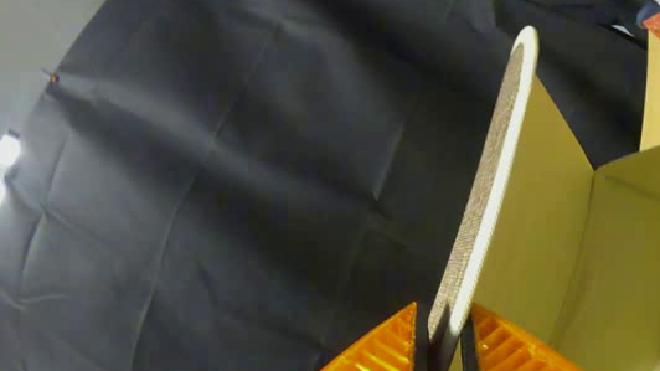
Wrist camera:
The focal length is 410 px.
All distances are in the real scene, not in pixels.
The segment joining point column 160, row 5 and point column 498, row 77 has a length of 952 mm.
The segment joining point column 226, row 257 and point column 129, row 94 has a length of 525 mm.
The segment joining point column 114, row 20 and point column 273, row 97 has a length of 632 mm.
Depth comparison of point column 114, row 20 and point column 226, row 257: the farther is point column 114, row 20.
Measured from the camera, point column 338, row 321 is 787 mm away.
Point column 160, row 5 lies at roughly 997 mm from the camera.
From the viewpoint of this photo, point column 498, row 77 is 831 mm away.
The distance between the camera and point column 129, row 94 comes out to 938 mm.
